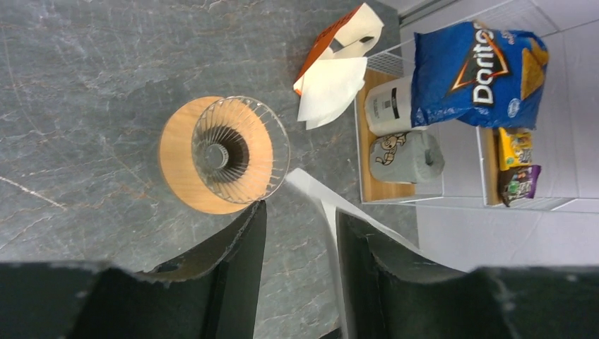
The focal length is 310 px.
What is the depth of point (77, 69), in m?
0.36
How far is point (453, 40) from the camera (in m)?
0.47
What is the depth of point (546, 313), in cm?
3.1
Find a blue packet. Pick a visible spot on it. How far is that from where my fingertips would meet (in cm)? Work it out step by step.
Where the fingertips would meet: pixel (300, 208), depth ≈ 14.9 cm
Blue packet: pixel (481, 65), depth ≈ 44.6 cm
Ahead = object depth − fingertip depth = 44.6 − 14.9 = 29.7 cm
Right of the fingertips ≈ 26.3 cm
Down from the fingertips ≈ -17.3 cm
Total distance = √(ahead² + right² + down²) = √(29.7² + 26.3² + (-17.3)²) = 43.3 cm
